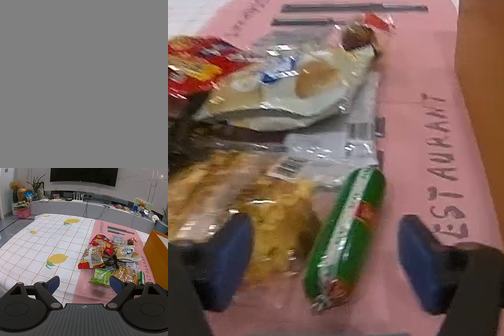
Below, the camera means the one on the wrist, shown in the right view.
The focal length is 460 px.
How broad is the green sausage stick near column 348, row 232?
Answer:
Approximately 22 mm
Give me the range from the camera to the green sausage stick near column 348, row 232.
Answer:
Approximately 190 mm
